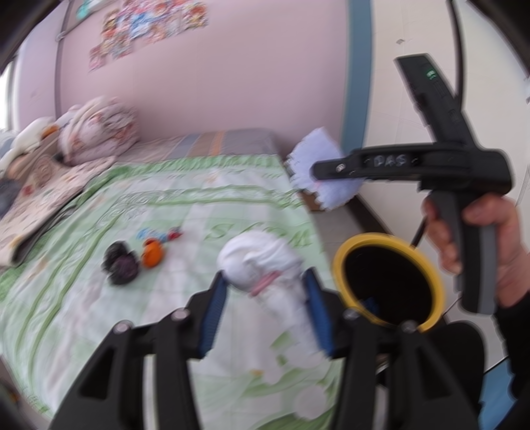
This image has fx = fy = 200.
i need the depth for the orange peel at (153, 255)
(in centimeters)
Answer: 33.4 centimetres
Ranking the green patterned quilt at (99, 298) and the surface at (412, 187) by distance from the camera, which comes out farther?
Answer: the surface at (412, 187)
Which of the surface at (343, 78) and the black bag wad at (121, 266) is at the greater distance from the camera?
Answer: the surface at (343, 78)
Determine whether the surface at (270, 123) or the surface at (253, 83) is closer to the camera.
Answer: the surface at (253, 83)
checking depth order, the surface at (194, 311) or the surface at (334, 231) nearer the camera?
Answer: the surface at (194, 311)
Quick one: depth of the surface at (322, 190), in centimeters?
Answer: 19.8 centimetres
